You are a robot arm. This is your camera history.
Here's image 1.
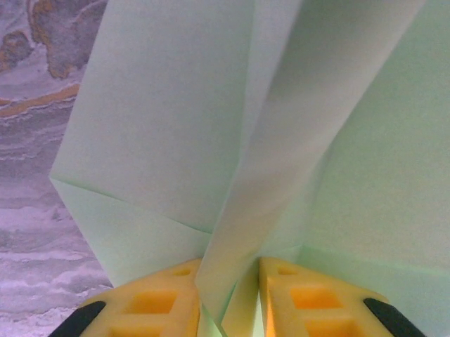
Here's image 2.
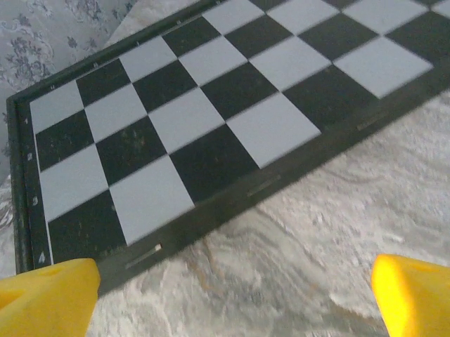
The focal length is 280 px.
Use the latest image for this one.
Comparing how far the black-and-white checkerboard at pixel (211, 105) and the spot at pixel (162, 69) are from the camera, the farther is the spot at pixel (162, 69).
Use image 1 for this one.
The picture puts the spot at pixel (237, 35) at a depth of 7 centimetres.
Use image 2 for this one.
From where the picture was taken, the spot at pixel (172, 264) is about 17 centimetres away.
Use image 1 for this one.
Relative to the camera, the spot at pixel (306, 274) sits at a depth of 8 centimetres.
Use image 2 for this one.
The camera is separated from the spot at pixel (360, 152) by 18 centimetres.
